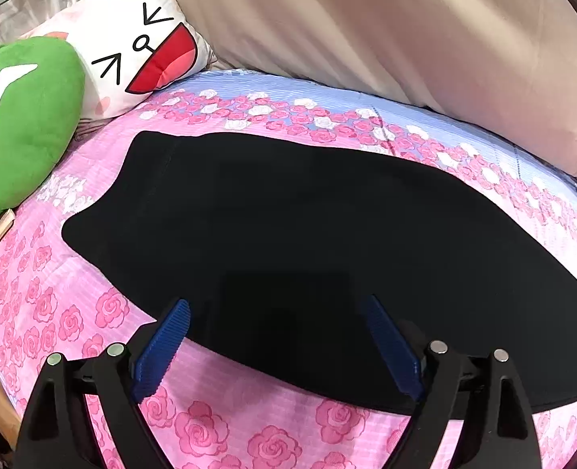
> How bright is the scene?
Brightly and evenly lit
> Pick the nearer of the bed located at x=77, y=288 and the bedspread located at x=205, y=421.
bedspread
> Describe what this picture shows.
A two-fingered gripper is held over a bed with a pink floral cover, where a large flat black shape lies in the middle and cushions sit at the upper left.
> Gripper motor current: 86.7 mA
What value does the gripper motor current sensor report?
The gripper motor current is 86.7 mA.
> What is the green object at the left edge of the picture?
A rounded green cushion
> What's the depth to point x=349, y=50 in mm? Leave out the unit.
319
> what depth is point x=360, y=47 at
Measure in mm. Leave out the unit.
306
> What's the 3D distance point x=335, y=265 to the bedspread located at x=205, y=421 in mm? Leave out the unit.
140
